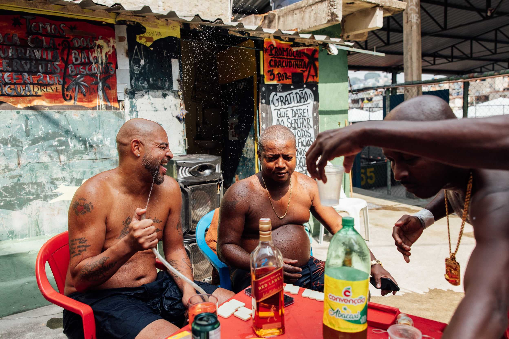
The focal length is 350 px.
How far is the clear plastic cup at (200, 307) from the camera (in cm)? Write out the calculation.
Edge pixels: (190, 297), (190, 325)
Real span across the view ≈ 12.1 cm
Apparent span = 325 - 297 = 28 px
Distance = focal length * real span / apparent span = 350 * 12.1 / 28 = 151.2 cm
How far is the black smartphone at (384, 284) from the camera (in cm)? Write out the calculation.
Edge pixels: (370, 282), (396, 285)
Real span across the view ≈ 15.3 cm
Apparent span = sqrt((396 - 370)^2 + (285 - 282)^2) = 26 px
Distance = focal length * real span / apparent span = 350 * 15.3 / 26 = 206.0 cm
